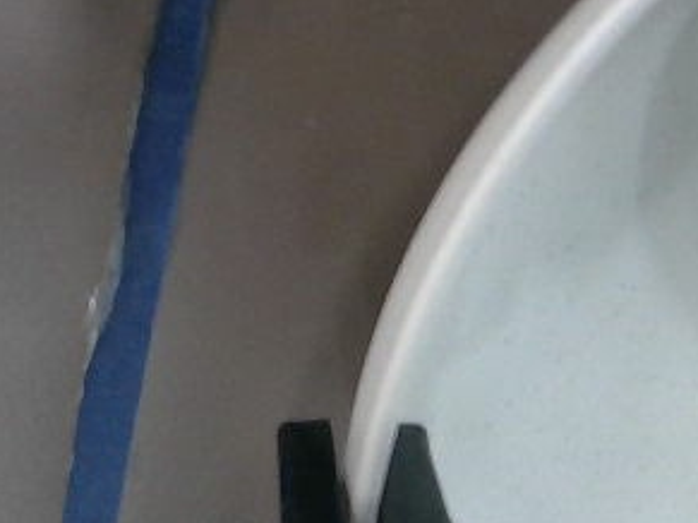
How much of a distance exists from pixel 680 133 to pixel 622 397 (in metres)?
0.047

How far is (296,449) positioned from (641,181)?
0.226ft

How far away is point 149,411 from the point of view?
0.641 feet

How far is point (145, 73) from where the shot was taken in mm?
163

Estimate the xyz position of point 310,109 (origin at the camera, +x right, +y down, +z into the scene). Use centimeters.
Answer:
(-0.6, -2.3, 17.2)

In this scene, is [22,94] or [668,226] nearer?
[22,94]

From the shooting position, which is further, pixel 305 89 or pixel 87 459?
pixel 87 459

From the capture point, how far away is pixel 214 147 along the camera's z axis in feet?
0.563

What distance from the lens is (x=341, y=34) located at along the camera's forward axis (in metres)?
0.167

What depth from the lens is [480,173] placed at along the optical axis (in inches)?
6.28

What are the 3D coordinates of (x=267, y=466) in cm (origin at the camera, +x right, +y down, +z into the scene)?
(-1.5, 3.8, 20.8)

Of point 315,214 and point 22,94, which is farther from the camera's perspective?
point 315,214

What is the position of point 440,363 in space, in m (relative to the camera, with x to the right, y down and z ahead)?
(0.014, 0.015, 0.171)

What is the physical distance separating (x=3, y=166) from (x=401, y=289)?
0.204 feet

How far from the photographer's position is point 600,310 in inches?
7.21

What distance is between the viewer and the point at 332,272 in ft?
0.619

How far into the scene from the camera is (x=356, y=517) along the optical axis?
0.470ft

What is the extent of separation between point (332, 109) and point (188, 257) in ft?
0.111

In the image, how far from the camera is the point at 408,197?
7.27 inches

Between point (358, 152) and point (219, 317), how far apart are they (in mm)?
37

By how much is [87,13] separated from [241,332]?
6.2 cm
